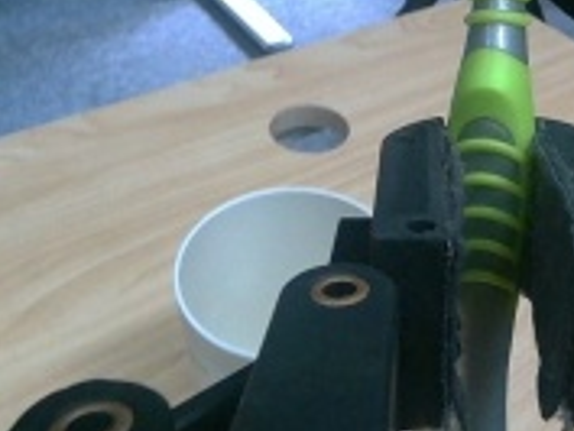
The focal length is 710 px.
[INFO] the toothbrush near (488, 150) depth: 0.098 meters
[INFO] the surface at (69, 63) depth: 1.638 meters
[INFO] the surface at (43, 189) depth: 0.410 meters
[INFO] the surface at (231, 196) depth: 0.409 meters
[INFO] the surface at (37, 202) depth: 0.404 meters
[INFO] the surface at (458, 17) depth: 0.564 meters
